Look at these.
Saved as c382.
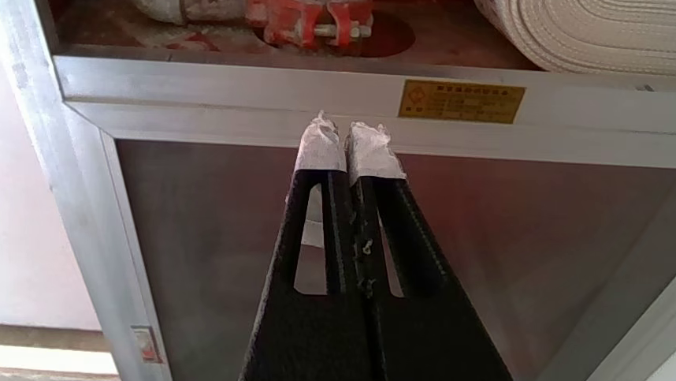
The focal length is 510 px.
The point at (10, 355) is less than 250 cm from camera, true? yes
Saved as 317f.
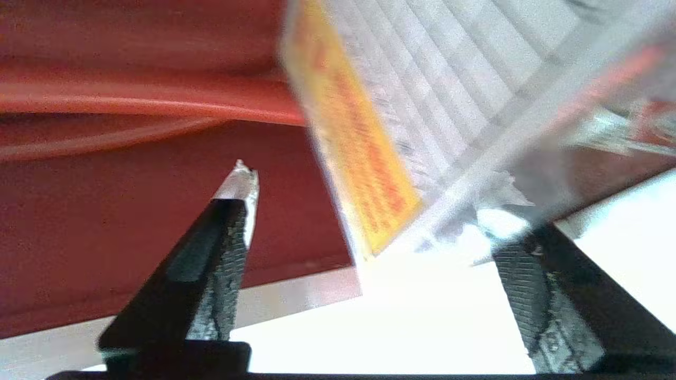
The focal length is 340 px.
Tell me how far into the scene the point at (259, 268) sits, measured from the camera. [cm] 25.2 cm
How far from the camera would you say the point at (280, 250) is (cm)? 25.6 cm
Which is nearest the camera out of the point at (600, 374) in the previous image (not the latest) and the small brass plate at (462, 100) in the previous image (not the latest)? the small brass plate at (462, 100) in the previous image (not the latest)
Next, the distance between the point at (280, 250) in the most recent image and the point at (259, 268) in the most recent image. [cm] 2.0 cm
